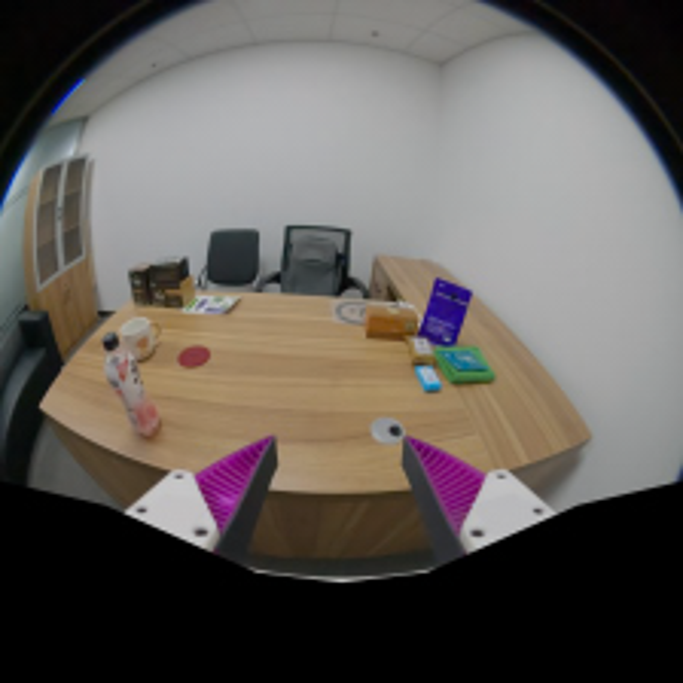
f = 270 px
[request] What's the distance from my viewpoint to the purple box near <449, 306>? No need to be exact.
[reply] Roughly 74 cm.
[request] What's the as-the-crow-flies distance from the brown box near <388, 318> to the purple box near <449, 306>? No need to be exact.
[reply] Roughly 19 cm.
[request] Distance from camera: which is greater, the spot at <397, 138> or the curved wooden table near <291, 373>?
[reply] The spot at <397, 138>.
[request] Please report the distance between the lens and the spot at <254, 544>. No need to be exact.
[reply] Roughly 62 cm.
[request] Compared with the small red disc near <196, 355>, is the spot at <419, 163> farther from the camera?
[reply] Yes.
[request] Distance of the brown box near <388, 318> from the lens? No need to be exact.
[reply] Roughly 75 cm.
